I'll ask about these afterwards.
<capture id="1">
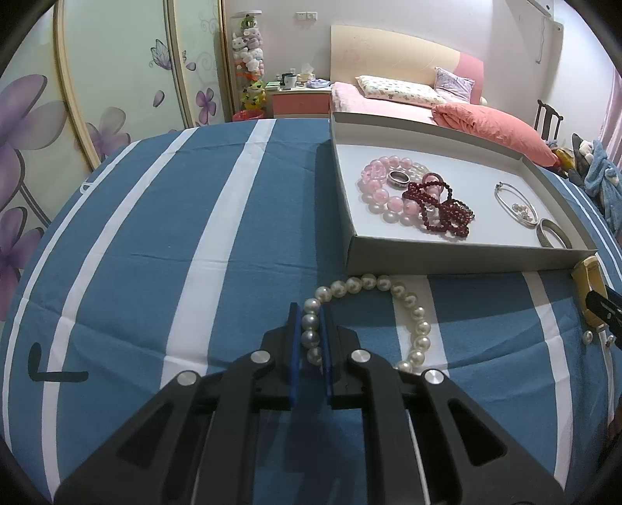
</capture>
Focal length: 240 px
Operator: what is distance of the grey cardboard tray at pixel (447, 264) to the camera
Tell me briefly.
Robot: About 13.3 cm.
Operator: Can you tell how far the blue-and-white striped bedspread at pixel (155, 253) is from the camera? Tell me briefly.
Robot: 15.6 cm from the camera.
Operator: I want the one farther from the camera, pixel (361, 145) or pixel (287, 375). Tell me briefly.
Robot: Pixel (361, 145) is more distant.
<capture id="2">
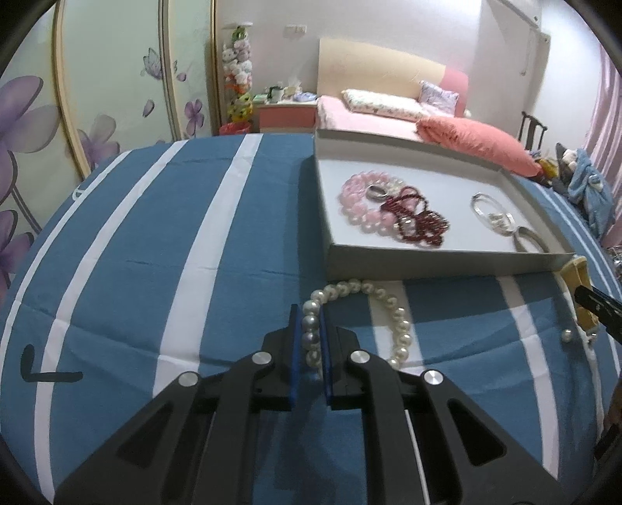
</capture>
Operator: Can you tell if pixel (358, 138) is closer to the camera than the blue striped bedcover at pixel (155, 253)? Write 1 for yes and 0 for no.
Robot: 0
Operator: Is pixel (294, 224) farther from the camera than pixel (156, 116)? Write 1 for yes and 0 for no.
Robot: 0
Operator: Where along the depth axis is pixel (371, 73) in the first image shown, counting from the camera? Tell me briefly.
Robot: 153.6 cm.
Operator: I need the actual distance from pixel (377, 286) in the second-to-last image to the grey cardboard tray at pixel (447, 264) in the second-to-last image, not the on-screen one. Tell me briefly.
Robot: 4.8 cm or so.
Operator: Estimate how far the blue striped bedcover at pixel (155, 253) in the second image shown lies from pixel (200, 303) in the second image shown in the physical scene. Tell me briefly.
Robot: Looks like 6.9 cm.
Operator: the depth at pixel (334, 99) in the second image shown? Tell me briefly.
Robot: That's 169.7 cm.
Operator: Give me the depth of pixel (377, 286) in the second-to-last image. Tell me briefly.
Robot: Maybe 13.8 cm.
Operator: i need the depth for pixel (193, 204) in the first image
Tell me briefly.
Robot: 19.2 cm, roughly.
